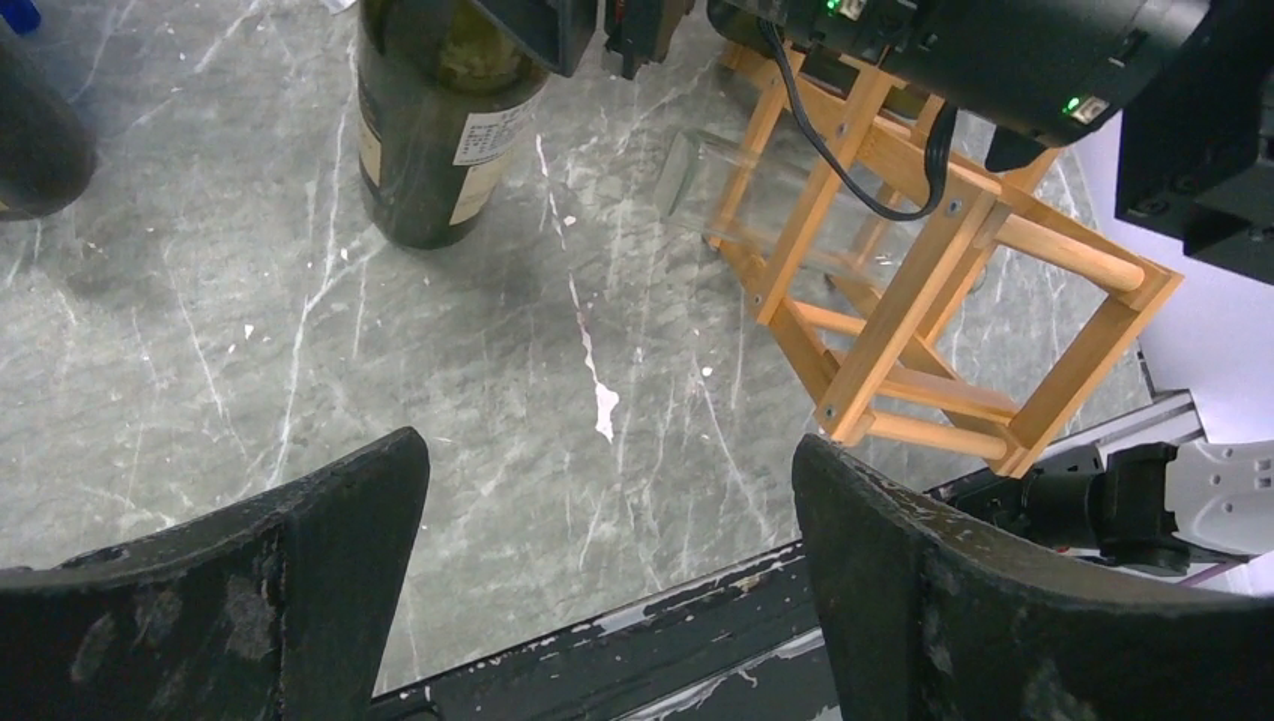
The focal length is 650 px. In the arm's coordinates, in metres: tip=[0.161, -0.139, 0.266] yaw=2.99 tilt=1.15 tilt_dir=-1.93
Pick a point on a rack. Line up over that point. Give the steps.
Rack: pixel (902, 284)
Going straight down, the gripper lands at: (443, 479)
Offset right in the picture ≈ 0.155 m
Offset up in the picture ≈ 0.079 m
Picture right, in the arm's axes = (cos(yaw), sin(yaw)) = (cos(2.99), sin(2.99)) = (-0.989, 0.151)
Picture up, in the arm's axes = (-sin(yaw), cos(yaw)) = (-0.151, -0.989)
Move = offset right * picture right + offset up * picture up = 0.155 * (-0.989, 0.151) + 0.079 * (-0.151, -0.989) = (-0.165, -0.055) m
New position = tip + move = (0.161, -0.139) + (-0.165, -0.055) = (-0.004, -0.194) m
Distance to move = sqrt((-0.165)^2 + (-0.055)^2) = 0.174 m
Lined up before moving (within 0.02 m)? 0.174 >= 0.02, so no
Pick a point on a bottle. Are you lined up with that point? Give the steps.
Bottle: pixel (436, 143)
Going straight down, the gripper lands at: (443, 479)
Offset right in the picture ≈ -0.033 m
Offset up in the picture ≈ 0.132 m
Picture right, in the arm's axes = (cos(yaw), sin(yaw)) = (cos(2.99), sin(2.99)) = (-0.989, 0.151)
Picture up, in the arm's axes = (-sin(yaw), cos(yaw)) = (-0.151, -0.989)
Move = offset right * picture right + offset up * picture up = -0.033 * (-0.989, 0.151) + 0.132 * (-0.151, -0.989) = (0.013, -0.136) m
New position = tip + move = (0.161, -0.139) + (0.013, -0.136) = (0.174, -0.275) m
Distance to move = sqrt(0.013^2 + (-0.136)^2) = 0.137 m
Lined up (within 0.02 m)? 0.137 >= 0.02, so no
